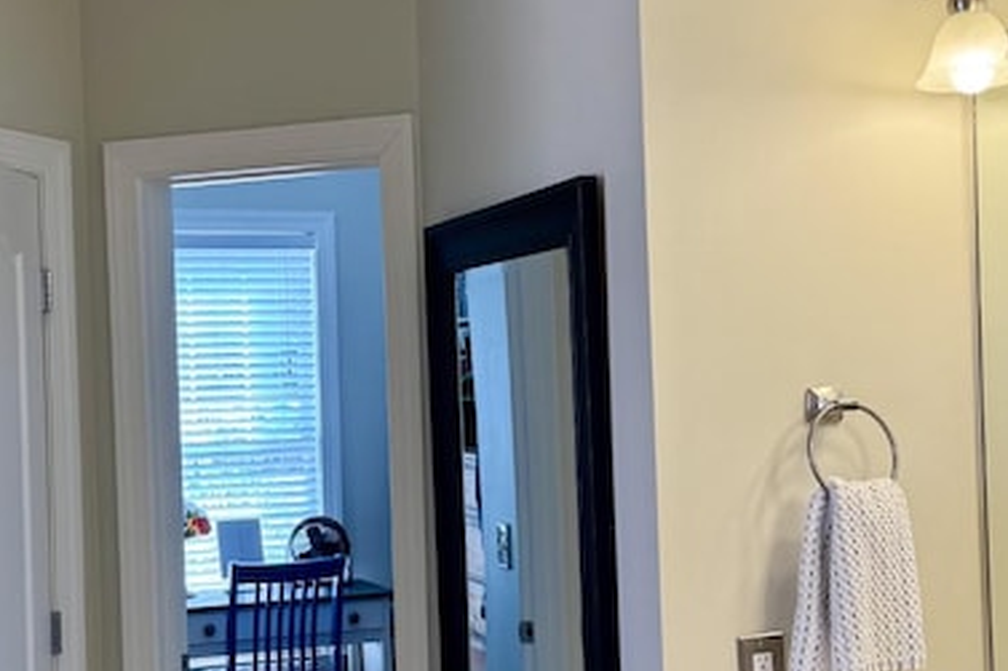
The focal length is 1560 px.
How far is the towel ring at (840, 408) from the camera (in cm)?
239.5
